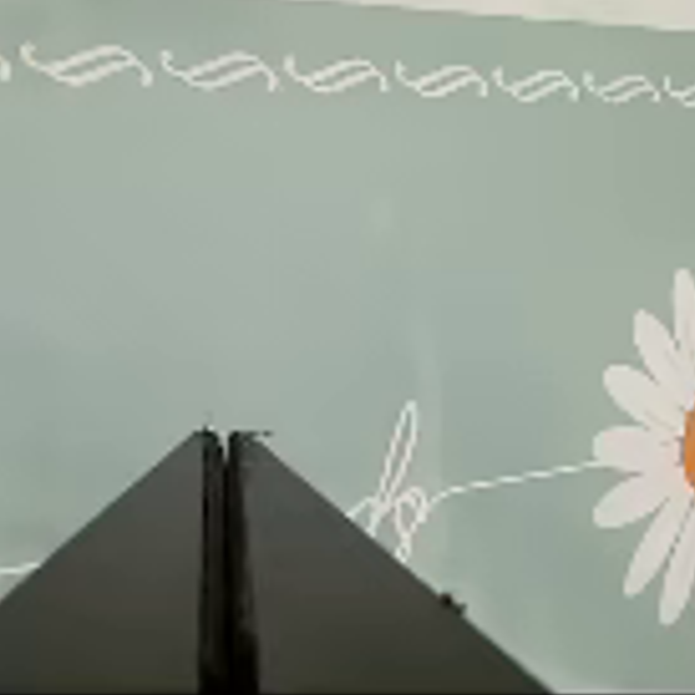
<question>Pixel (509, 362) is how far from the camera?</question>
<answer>35.8cm.</answer>
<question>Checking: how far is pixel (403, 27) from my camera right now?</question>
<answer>Maybe 32.5cm.</answer>
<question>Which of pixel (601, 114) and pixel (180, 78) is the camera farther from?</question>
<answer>Pixel (601, 114) is farther.</answer>
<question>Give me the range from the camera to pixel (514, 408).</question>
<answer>Estimated at 36.1cm.</answer>
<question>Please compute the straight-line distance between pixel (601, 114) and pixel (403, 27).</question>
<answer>~7.8cm</answer>
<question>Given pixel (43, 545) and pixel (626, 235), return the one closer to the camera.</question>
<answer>Pixel (43, 545), I think.</answer>
